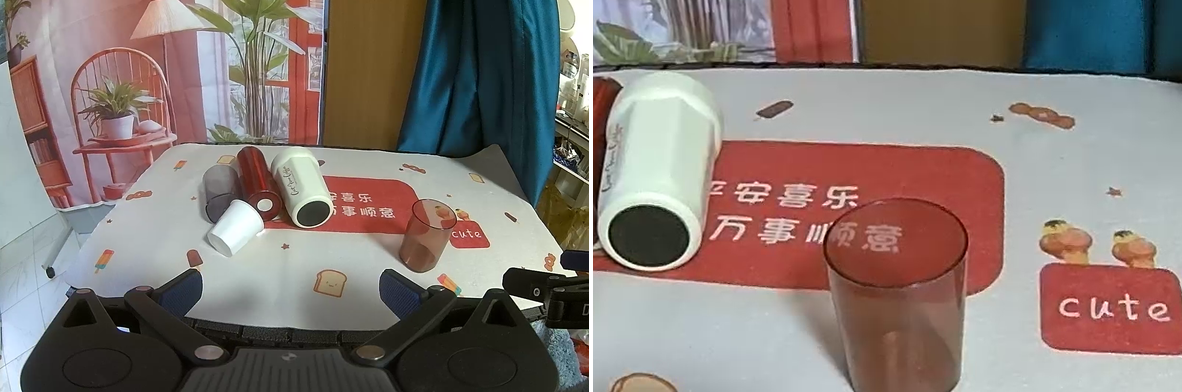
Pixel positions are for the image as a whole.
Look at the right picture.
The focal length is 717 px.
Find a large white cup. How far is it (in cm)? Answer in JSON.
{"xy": [656, 181], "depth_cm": 43.6}
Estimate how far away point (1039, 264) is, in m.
0.450
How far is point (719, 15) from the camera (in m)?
0.903
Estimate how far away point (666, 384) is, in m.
0.393
